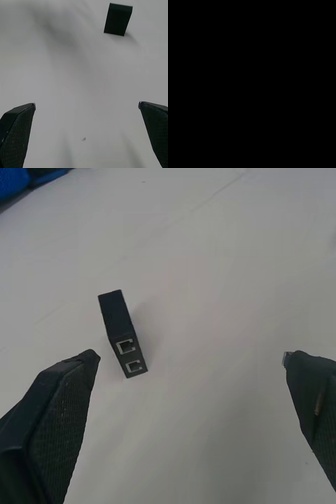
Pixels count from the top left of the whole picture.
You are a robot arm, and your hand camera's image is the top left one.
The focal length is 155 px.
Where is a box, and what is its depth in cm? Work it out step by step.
Position in the image: (117, 19)
Edges: (107, 17), (128, 21)
Apparent size = sqrt((128 - 107)**2 + (21 - 17)**2) = 21 px
Physical size ~ 4.1 cm
Depth = focal length * physical size / apparent size = 155 * 4.1 / 21 = 30.3 cm
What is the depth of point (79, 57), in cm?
28.1
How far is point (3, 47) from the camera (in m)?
0.29
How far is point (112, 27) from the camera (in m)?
0.31
